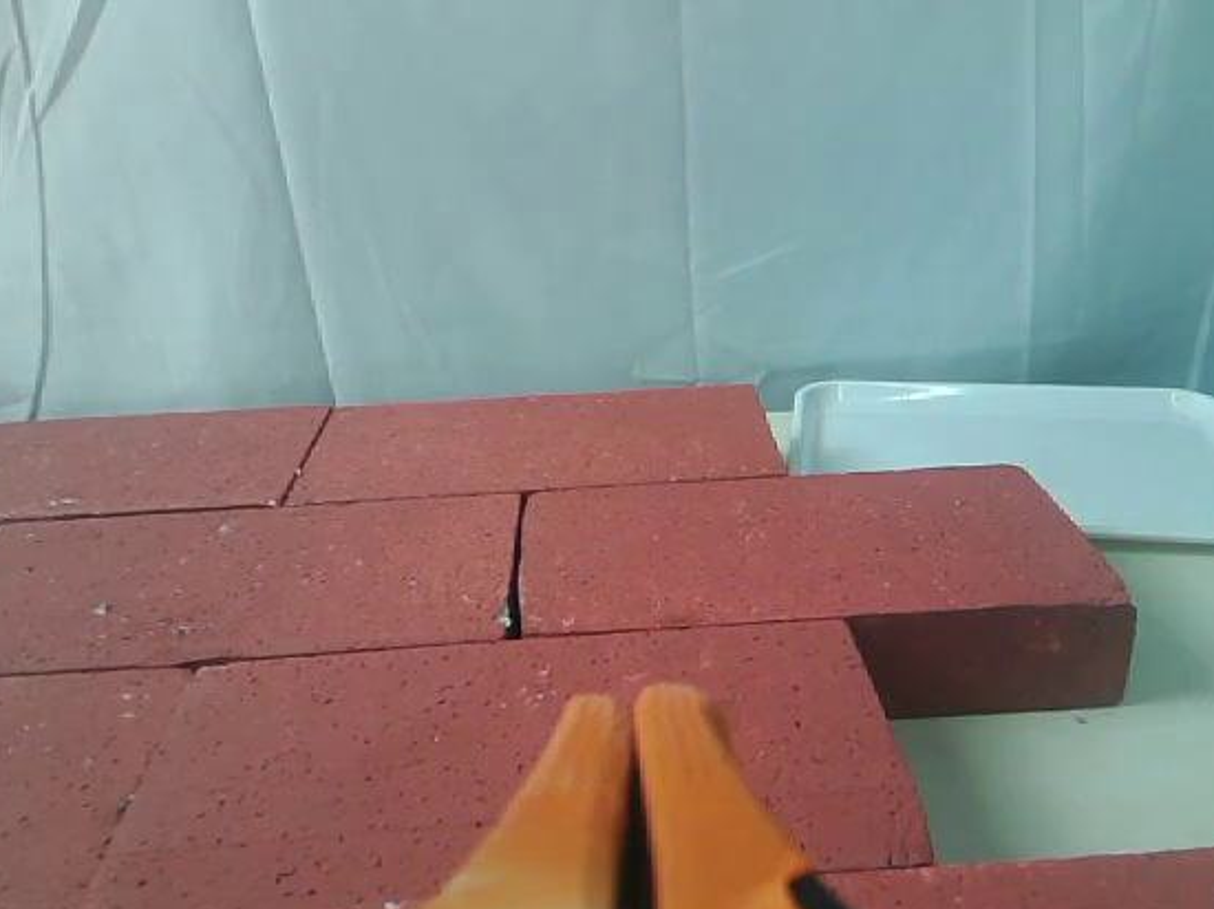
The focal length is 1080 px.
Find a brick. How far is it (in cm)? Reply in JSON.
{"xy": [983, 605], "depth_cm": 41.4}
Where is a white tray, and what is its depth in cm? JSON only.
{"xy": [1144, 464], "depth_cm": 62.1}
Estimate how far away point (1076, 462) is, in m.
0.627
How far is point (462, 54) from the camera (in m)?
0.632
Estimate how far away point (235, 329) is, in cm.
70.7
